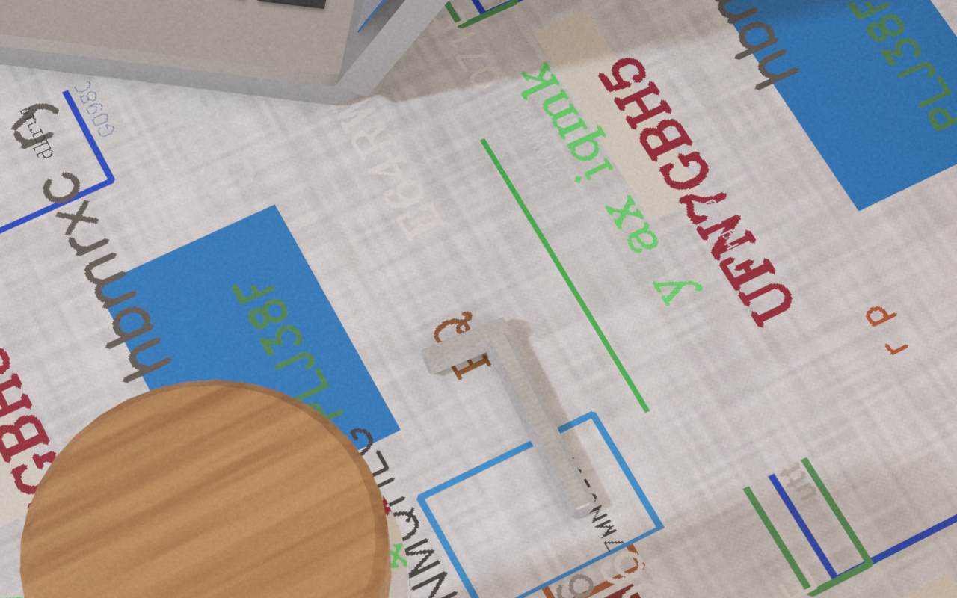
Need the farther of the surface at <859, 78> and the surface at <158, 438> from the camera. Tell me briefly.
the surface at <859, 78>
Can you see whether the surface at <72, 449> or the surface at <235, 87> is farther from the camera? Answer in a sentence.
My answer is the surface at <235, 87>.
For this image, determine the depth of the surface at <610, 270>. Answer in a sentence.
It's 60.6 cm away.
